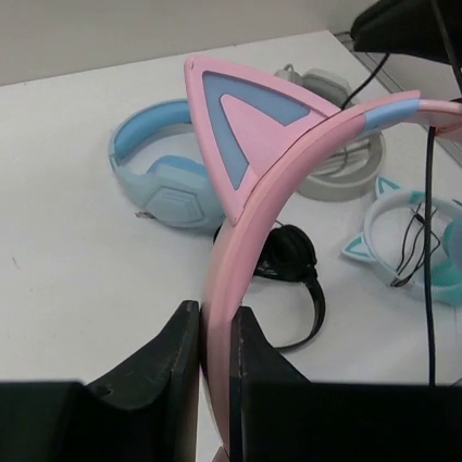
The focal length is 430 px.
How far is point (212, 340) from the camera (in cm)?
12.1
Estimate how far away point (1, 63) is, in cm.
62.2
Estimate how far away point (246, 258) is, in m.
0.125
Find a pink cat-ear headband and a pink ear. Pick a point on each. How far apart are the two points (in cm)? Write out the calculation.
Pink cat-ear headband: at (265, 130), depth ≈ 12.2 cm
Pink ear: at (249, 113), depth ≈ 12.1 cm
Difference across the image ≈ 0.7 cm
Depth difference = 12.2 − 12.1 = 0.1 cm
Total distance = √(difference across the image² + depth difference²) = √(0.7² + 0.1²) = 0.7 cm
